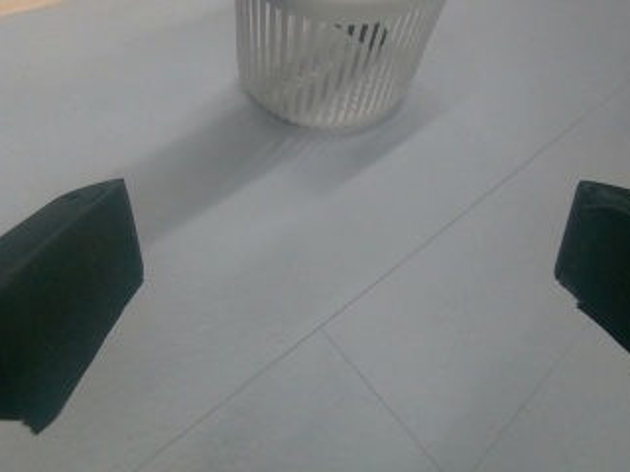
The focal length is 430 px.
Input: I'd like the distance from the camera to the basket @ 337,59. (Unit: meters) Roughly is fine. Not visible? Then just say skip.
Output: 0.22 metres
